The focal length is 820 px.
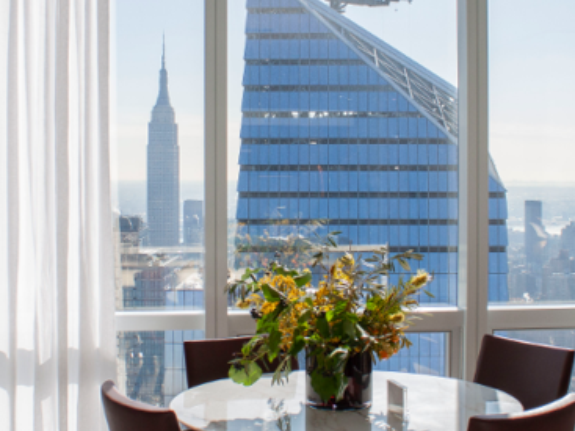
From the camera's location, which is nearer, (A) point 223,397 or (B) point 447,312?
(A) point 223,397

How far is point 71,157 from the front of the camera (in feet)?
12.9

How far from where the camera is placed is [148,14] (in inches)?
163

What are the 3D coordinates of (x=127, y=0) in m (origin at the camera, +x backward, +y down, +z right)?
(-4.14, -1.10, -0.82)

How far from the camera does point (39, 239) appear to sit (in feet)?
12.9

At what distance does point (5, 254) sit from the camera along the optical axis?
3.94 meters

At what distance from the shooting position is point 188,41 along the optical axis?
416 centimetres

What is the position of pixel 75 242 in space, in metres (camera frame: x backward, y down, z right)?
(-3.94, 0.13, -1.03)

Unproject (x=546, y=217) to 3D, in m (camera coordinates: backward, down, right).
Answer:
(-4.43, 0.01, 1.38)

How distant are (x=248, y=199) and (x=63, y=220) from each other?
3.09ft

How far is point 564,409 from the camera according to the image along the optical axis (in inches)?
101

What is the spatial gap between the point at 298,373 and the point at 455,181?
1.53m

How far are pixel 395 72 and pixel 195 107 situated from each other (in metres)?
1.07

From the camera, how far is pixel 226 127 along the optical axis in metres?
4.18

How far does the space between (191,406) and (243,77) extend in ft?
6.26

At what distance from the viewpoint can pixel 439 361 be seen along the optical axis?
438 centimetres

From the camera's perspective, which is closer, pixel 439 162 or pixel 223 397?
pixel 223 397

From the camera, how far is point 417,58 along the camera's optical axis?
170 inches

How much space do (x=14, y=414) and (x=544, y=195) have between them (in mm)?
2945

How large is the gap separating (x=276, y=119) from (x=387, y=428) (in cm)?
202
